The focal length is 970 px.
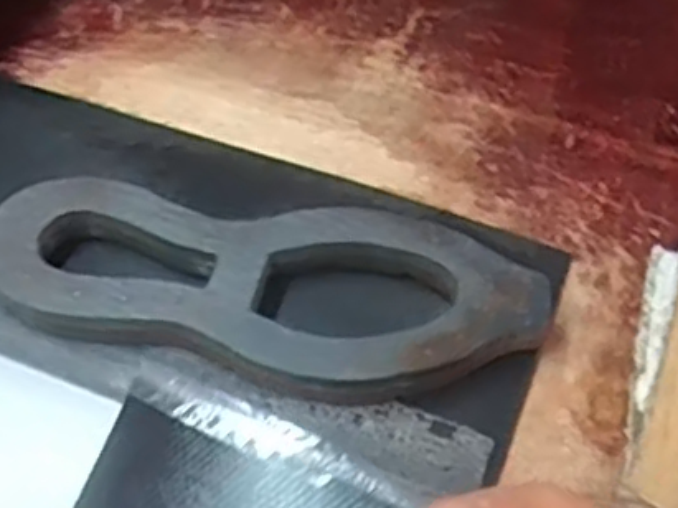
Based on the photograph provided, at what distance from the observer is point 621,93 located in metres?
0.552

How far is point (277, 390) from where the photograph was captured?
1.347ft

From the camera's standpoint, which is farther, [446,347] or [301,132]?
[301,132]

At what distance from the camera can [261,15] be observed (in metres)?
0.590

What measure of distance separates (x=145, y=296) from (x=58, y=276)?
1.62 inches

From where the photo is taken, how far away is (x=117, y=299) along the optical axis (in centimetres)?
41.6

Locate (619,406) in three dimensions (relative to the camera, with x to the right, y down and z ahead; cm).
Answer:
(12.3, 6.7, 42.2)

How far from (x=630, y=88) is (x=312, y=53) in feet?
0.609

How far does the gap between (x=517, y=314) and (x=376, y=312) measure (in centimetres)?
6.7

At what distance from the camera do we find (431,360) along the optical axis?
15.78 inches

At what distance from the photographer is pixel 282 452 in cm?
26.0

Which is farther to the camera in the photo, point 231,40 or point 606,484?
point 231,40

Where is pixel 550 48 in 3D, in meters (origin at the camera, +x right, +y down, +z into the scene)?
(0.126, -0.123, 0.576)

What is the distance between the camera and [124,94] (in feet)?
1.775

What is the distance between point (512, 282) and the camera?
1.390ft

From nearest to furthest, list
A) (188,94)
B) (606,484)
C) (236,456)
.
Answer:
(236,456) < (606,484) < (188,94)

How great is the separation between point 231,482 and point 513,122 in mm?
330

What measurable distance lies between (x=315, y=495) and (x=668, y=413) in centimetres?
21.2

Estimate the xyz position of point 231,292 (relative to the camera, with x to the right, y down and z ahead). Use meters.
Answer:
(-0.046, 0.017, 0.418)

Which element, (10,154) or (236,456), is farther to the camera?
(10,154)

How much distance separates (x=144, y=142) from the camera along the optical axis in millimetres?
509

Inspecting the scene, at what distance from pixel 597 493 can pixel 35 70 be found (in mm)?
380

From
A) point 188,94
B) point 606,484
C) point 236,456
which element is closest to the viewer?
point 236,456
